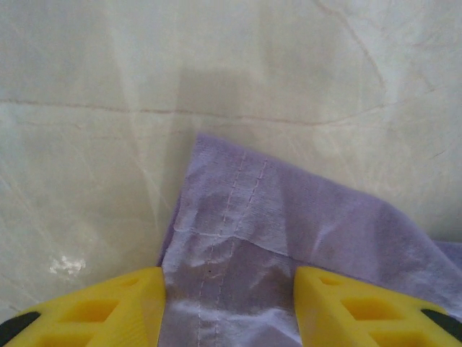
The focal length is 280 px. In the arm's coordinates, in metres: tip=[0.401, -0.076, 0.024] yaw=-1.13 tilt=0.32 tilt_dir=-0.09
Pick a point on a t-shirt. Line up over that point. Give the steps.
T-shirt: at (238, 230)
Spot straight below the gripper: (228, 279)
Gap right in the picture ~ 0.004 m
Gap up in the picture ~ 0.017 m
Picture right, in the arm's axes = (cos(yaw), sin(yaw)) = (cos(-1.13), sin(-1.13)) = (0.427, -0.904)
Picture up, in the arm's axes = (-sin(yaw), cos(yaw)) = (0.904, 0.427)
Move = gap right * picture right + gap up * picture up = 0.004 * (0.427, -0.904) + 0.017 * (0.904, 0.427) = (0.017, 0.004) m
Target = tip + move = (0.401, -0.076) + (0.017, 0.004) = (0.418, -0.072) m
Distance to move = sqrt(0.017**2 + 0.004**2) = 0.017 m
Lined up to begin with (within 0.02 m)? 0.017 < 0.02, so yes
